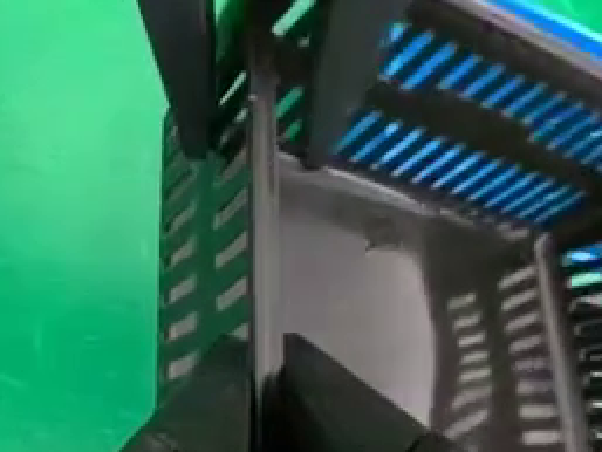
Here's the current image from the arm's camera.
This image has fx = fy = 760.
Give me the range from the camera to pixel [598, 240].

22.3 cm

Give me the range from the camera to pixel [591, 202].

21.8 cm

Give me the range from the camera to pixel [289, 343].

10.3 cm

